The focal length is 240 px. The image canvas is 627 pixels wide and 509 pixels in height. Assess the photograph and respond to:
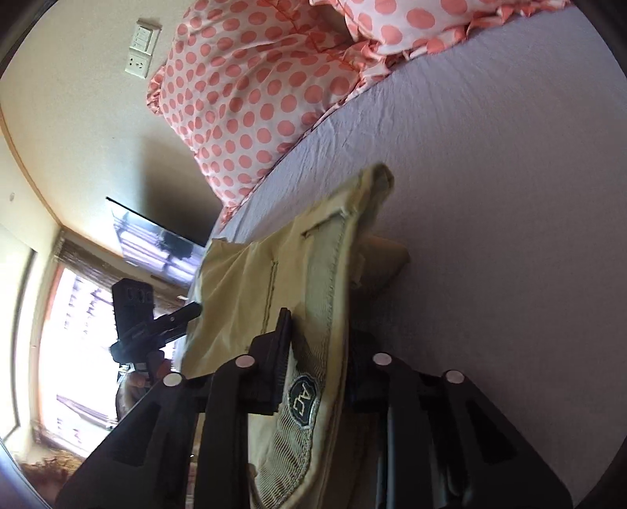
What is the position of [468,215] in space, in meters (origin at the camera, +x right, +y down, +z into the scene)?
(0.074, -0.018, 0.097)

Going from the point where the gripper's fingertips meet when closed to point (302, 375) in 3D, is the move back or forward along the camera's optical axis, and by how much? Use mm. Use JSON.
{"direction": "back", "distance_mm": 39}

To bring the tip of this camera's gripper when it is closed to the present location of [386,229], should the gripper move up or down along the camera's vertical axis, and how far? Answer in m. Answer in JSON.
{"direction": "up", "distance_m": 0.052}

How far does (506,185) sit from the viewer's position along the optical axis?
0.083 metres

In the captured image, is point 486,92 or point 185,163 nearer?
point 486,92

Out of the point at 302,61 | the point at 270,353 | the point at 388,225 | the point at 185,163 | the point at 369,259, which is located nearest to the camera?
the point at 270,353

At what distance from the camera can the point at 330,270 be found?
0.102m

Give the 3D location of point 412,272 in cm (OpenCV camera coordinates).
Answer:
(5.0, 0.9, 11.3)

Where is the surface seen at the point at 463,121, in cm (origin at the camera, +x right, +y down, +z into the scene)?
(9.7, -8.6, 11.6)

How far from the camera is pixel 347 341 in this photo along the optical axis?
0.274ft

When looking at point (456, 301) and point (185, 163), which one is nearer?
point (456, 301)

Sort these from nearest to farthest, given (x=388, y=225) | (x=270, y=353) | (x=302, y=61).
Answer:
(x=270, y=353), (x=388, y=225), (x=302, y=61)

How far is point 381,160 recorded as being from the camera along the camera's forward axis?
172 mm

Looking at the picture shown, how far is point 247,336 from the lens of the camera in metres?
0.180

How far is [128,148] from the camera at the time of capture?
0.677 meters

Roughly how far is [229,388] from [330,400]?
0.035 metres

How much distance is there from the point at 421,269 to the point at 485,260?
34 mm

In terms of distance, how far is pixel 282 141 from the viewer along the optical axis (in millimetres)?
363

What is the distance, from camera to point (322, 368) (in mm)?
84

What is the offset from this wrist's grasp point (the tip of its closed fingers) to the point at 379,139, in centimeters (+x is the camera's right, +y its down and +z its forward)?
(5.6, -13.6, 5.8)

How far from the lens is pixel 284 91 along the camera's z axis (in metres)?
0.307

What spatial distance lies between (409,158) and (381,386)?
0.466 ft

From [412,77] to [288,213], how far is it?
0.681 ft

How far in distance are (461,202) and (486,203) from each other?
0.015m

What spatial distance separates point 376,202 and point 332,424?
0.301 feet

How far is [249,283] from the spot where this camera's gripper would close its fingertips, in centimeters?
8.7

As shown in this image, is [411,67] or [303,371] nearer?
[303,371]
